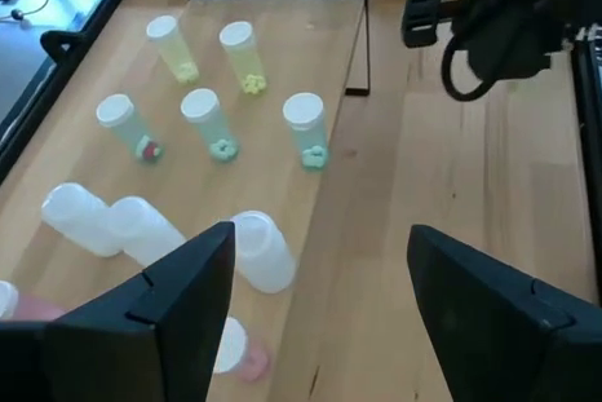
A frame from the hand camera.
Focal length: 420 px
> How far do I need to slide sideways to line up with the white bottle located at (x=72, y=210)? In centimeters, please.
Should be 14.8 cm to the left.
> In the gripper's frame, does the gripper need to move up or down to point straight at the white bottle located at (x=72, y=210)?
Move the gripper down.
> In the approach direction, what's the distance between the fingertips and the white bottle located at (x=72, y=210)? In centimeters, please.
It's 14.7 cm.
